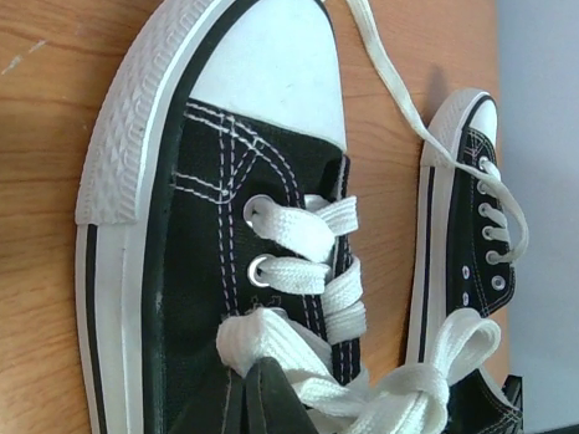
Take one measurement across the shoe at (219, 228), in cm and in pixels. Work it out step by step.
Real size ≈ 7.9 cm
Edges: (77, 240), (354, 217)
Size in pixels = √((354 − 77)² + (240 − 217)²) = 278 px
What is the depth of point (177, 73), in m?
0.12
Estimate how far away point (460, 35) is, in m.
0.45
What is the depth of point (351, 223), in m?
0.14
